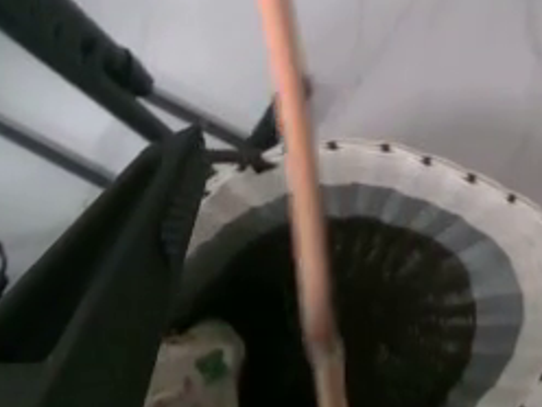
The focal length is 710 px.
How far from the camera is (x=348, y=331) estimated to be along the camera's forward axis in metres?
0.984

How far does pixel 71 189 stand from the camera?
112.8 cm

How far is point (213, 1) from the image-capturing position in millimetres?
1141

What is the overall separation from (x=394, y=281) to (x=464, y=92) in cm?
32.0

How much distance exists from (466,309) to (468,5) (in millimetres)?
498

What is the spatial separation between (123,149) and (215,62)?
0.190 metres

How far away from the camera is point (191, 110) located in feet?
3.657

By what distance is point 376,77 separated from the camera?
1.082 m

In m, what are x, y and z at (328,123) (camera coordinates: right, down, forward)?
(0.090, -0.123, 1.084)

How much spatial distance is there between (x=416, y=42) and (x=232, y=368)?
1.844 feet

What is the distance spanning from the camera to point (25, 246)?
3.693 feet

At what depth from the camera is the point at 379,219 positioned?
2.869 ft

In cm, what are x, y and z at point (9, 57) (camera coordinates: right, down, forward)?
(-39.3, -22.6, 117.6)

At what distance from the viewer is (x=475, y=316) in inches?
33.27

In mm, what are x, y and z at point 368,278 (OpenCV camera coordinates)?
(135, 103, 973)

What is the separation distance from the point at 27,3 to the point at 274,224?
0.444m

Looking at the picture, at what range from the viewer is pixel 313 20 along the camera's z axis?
111.0cm
